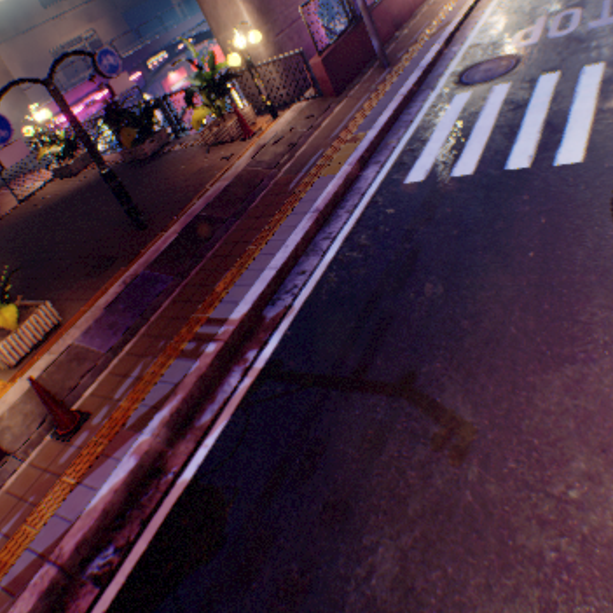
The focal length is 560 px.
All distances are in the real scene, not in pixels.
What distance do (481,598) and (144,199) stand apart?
10317 millimetres

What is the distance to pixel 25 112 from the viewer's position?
25.0m

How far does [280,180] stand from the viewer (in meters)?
10.2

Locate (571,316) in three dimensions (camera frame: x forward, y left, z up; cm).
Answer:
(538, -247, -5)

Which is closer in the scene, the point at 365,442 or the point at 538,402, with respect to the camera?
the point at 538,402

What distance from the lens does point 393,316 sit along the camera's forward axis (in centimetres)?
641

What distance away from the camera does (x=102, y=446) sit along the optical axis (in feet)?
21.4

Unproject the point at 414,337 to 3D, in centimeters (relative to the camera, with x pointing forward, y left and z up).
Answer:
(603, -113, -28)

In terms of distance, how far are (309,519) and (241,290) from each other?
3534mm

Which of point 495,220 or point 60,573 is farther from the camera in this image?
point 495,220

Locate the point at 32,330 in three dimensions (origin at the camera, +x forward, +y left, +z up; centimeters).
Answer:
(852, 415, -31)

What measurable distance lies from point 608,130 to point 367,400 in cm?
510

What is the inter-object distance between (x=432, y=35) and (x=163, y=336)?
10579mm

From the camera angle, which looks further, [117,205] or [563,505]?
[117,205]

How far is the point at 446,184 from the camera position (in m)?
8.08

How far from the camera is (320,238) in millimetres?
8381

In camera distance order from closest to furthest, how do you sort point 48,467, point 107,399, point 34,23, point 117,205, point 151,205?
point 48,467 → point 107,399 → point 151,205 → point 117,205 → point 34,23

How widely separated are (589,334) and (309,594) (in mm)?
3165

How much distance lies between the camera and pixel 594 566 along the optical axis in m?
3.90

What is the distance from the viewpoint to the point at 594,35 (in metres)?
9.86

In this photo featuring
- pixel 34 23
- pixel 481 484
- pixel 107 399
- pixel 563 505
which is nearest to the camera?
pixel 563 505

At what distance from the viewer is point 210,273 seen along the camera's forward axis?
857 centimetres

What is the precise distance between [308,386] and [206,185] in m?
6.27
